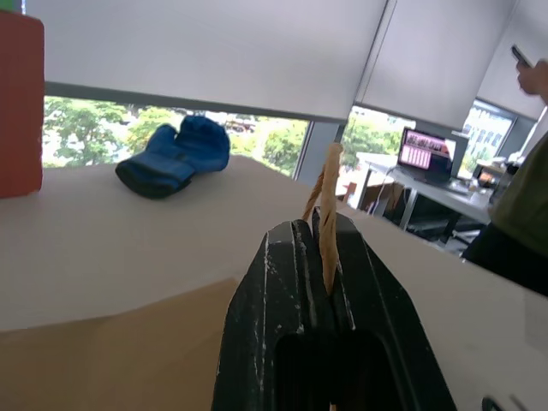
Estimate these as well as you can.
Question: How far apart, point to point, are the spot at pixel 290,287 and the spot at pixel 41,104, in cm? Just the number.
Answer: 54.4

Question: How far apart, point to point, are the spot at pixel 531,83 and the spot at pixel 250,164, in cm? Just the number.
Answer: 82.9

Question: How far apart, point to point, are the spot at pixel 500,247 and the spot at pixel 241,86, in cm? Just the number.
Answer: 82.2

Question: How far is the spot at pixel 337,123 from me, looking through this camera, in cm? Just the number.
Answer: 124.4

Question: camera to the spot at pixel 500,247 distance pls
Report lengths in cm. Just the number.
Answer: 91.4

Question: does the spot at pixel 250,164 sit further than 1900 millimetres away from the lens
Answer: no

